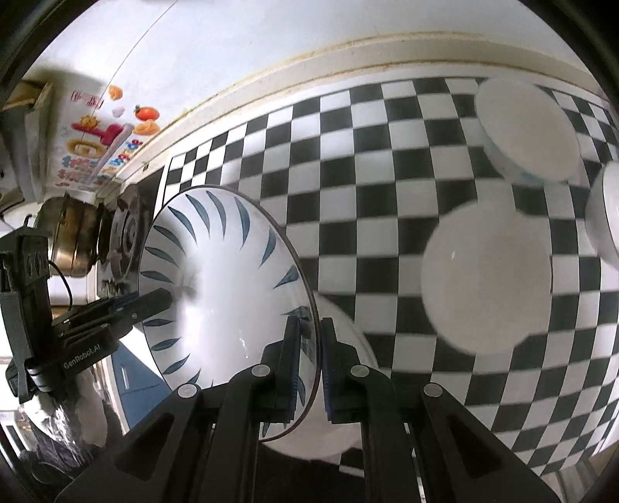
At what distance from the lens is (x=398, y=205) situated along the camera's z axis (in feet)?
0.701

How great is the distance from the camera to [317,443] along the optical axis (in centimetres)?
23.1

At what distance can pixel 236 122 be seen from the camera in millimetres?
337

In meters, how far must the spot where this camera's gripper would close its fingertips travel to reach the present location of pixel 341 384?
0.061

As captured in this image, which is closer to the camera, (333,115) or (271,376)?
(271,376)

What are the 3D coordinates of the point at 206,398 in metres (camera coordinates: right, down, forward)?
(-0.031, 0.041, 0.060)

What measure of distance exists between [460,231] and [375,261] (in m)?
0.090

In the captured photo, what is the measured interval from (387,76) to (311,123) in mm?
120

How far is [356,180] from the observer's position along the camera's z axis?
23.5 centimetres

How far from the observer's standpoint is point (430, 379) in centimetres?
18.9

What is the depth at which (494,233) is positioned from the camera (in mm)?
135

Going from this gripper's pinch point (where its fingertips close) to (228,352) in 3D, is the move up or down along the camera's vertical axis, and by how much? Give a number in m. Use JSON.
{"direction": "down", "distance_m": 0.021}

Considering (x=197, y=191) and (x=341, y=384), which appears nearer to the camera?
(x=341, y=384)

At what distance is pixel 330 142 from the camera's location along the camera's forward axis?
25.2 centimetres

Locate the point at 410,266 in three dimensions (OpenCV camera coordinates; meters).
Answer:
(0.094, 0.003, 0.207)

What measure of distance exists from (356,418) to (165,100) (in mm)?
503

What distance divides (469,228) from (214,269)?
0.179m

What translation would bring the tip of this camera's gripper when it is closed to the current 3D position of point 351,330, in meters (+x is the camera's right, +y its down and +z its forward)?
(0.042, 0.030, 0.098)

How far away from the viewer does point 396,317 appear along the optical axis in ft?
0.692

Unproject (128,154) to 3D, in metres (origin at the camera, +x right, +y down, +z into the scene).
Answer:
(-0.504, -0.305, 0.478)

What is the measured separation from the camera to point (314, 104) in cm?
26.6

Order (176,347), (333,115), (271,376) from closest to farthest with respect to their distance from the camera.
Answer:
1. (271,376)
2. (176,347)
3. (333,115)

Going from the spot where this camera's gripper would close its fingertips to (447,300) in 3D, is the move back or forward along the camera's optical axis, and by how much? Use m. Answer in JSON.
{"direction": "forward", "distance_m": 0.022}

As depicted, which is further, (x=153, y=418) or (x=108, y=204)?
(x=108, y=204)

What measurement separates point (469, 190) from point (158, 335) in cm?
29.7

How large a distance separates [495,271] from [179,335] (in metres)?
0.241

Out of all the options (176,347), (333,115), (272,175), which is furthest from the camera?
(272,175)
